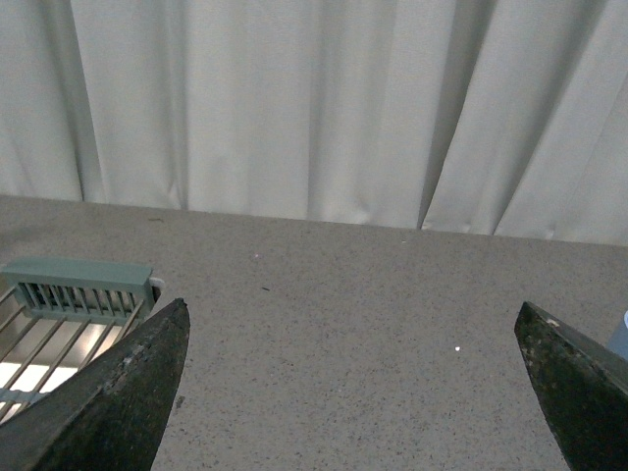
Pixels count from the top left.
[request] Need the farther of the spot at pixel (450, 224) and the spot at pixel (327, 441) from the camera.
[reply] The spot at pixel (450, 224)
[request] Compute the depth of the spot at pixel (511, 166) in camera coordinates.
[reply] Approximately 606 mm
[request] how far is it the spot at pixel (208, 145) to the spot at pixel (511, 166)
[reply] Approximately 473 mm
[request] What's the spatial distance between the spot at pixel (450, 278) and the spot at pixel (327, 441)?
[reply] Approximately 306 mm
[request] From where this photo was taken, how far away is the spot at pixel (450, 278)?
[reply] Approximately 560 mm
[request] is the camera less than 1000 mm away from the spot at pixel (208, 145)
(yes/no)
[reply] Yes
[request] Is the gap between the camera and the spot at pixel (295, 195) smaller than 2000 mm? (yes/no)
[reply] Yes
